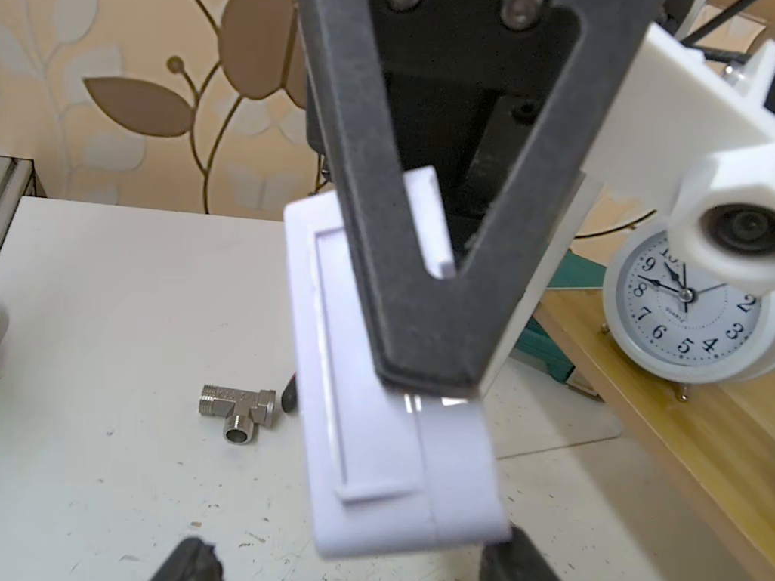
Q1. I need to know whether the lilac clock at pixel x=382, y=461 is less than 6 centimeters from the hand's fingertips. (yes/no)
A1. Yes.

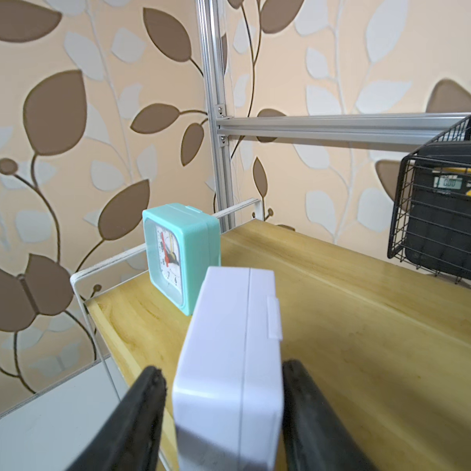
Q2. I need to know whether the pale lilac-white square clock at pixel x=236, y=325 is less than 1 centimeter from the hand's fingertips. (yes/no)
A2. No.

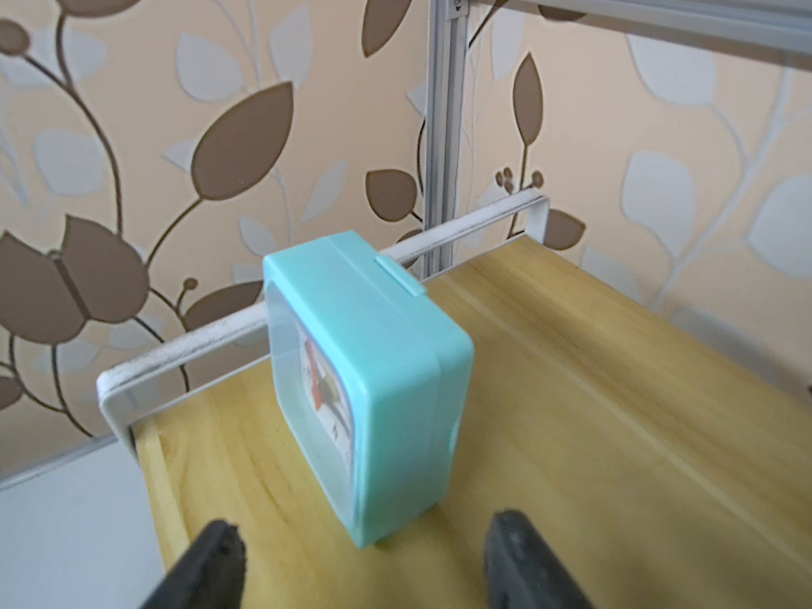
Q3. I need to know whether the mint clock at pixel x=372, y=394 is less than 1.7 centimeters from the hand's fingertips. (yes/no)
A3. No.

